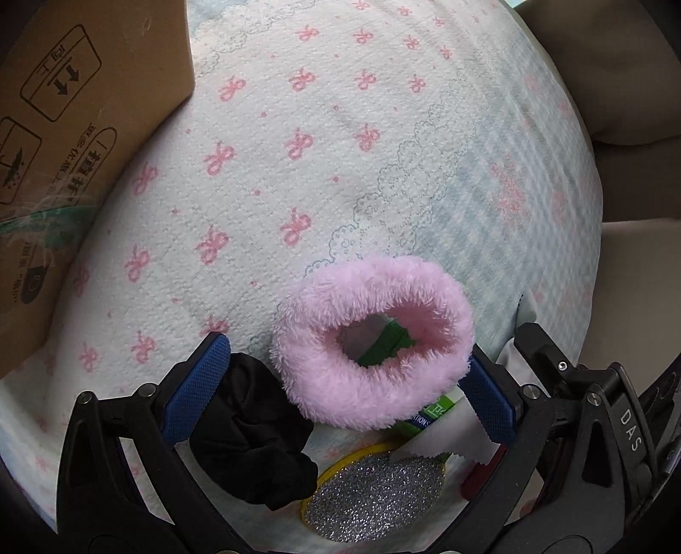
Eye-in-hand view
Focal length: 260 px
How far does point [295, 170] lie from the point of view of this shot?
114 mm.
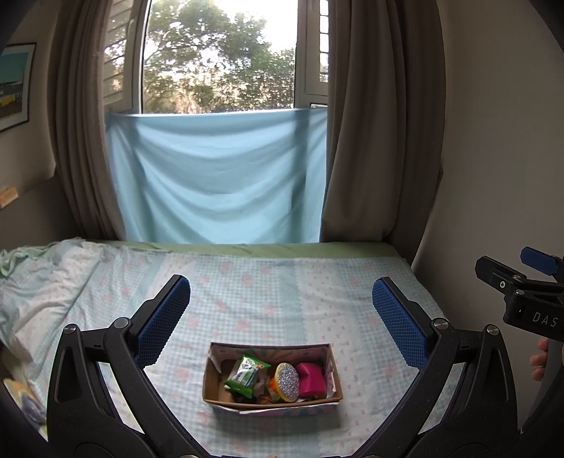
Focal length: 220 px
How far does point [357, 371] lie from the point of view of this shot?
483 mm.
